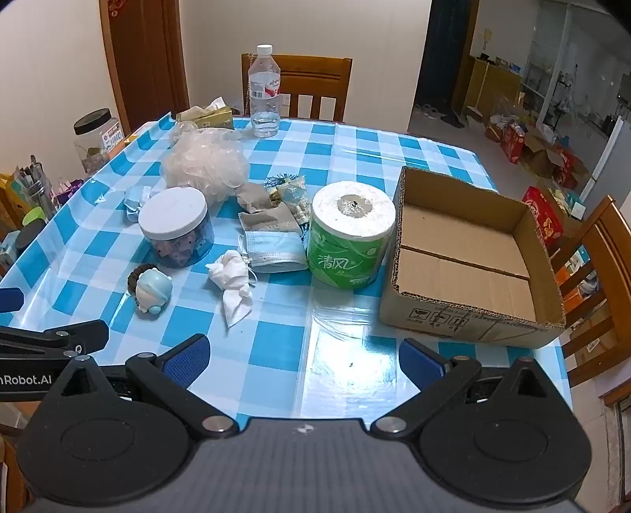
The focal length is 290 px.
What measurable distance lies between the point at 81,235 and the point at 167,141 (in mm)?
347

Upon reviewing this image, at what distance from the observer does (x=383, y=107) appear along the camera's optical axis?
1968 millimetres

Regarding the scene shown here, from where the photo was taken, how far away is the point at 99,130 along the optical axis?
0.464 meters

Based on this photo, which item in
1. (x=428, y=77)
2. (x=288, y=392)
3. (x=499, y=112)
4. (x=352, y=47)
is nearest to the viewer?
(x=288, y=392)

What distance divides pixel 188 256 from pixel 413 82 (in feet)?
7.119

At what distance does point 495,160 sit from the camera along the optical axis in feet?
7.758

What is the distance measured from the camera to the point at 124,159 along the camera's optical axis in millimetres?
563

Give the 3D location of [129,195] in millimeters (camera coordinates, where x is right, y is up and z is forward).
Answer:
(-306, 131, 433)

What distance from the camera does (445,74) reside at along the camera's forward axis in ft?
9.768

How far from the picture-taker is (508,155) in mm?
2451

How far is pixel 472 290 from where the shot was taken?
1.212 feet

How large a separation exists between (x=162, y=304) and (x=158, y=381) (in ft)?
0.993

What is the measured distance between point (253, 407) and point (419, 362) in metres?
0.227

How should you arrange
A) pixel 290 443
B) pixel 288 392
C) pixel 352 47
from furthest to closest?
1. pixel 352 47
2. pixel 288 392
3. pixel 290 443

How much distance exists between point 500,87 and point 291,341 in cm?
409.0

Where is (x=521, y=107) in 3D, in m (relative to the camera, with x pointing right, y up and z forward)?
(2.811, 2.118, 2.598)

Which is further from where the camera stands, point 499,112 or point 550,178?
point 499,112

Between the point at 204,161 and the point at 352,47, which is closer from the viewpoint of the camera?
the point at 204,161

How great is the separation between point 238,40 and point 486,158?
8.079 feet

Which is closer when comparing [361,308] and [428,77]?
[361,308]

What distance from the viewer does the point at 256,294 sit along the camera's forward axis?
0.372 meters

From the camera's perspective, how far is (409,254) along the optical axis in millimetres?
405

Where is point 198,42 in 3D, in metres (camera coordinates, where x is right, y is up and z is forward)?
(-0.826, 1.753, 1.630)
